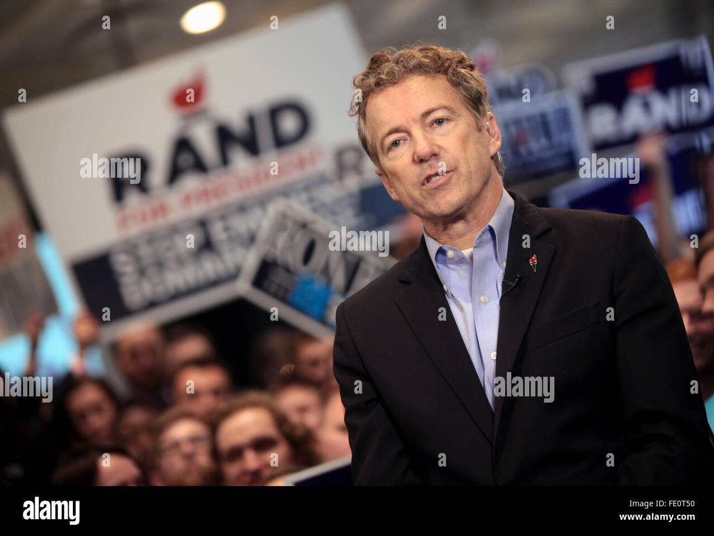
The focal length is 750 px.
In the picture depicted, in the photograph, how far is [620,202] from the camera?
3.50 meters

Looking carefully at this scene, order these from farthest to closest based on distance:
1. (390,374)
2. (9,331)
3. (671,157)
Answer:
(9,331), (671,157), (390,374)

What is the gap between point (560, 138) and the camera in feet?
11.8

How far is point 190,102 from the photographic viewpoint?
393 centimetres

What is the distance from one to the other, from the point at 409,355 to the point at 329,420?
1951mm

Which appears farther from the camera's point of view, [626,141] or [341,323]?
[626,141]

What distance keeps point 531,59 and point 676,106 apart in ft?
2.33

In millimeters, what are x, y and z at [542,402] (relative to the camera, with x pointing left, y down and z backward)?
(-384, 278, -1559)

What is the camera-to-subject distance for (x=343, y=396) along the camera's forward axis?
1781mm

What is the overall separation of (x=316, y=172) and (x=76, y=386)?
1.69m

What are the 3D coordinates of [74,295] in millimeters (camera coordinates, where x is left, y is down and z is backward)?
(1512, 146, -4035)

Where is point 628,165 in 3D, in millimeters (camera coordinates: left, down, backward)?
(-1272, -479, -3528)

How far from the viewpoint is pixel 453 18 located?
3.74 metres

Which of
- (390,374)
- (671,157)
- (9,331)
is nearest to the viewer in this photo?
(390,374)

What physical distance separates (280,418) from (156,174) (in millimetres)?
1451

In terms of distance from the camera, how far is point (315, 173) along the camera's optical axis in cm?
385

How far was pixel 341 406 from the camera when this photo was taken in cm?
350

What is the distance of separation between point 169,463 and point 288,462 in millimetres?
633

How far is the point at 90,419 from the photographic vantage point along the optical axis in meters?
3.88

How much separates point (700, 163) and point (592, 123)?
1.71ft

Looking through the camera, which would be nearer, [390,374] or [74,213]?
[390,374]

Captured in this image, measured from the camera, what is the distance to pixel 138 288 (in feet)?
13.0

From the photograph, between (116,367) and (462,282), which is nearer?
(462,282)
